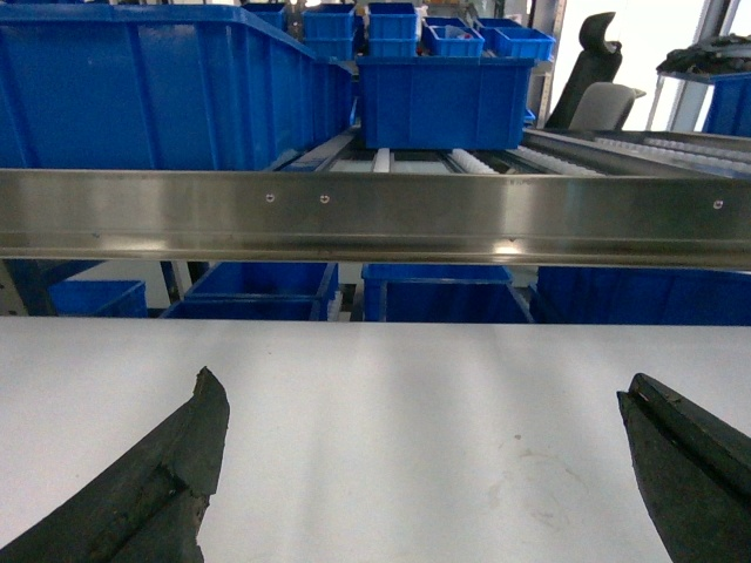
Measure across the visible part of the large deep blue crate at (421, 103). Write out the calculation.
True size: about 31.5 cm
Endpoints: (363, 103), (525, 103)
Apparent size = 525 - 363 = 162 px
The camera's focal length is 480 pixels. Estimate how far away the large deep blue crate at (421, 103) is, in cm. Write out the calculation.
Distance = focal length * true size / apparent size = 480 * 31.5 / 162 = 93.3 cm
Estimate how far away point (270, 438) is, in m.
0.42
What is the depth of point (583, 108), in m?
1.64
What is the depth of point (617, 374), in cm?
51.1
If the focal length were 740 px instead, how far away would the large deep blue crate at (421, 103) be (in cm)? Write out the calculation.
Distance = focal length * true size / apparent size = 740 * 31.5 / 162 = 143.9 cm
